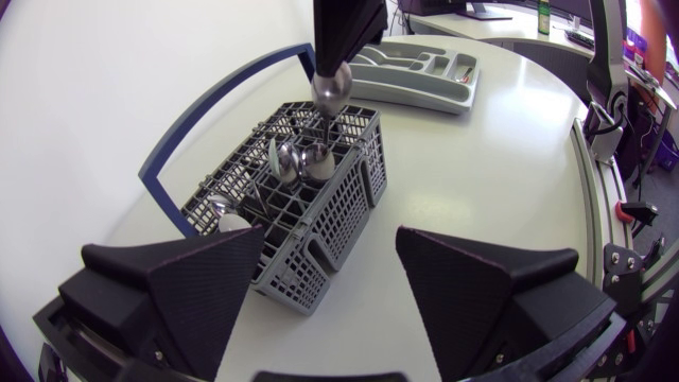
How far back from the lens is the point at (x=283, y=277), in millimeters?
178 mm.
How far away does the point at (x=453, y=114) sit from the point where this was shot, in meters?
0.408 m.
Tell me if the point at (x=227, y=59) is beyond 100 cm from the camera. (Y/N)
N.
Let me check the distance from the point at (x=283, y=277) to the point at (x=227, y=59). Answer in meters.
0.703 m.
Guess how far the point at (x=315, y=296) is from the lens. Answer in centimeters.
23.3 cm.
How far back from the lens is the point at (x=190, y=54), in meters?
0.542 m.
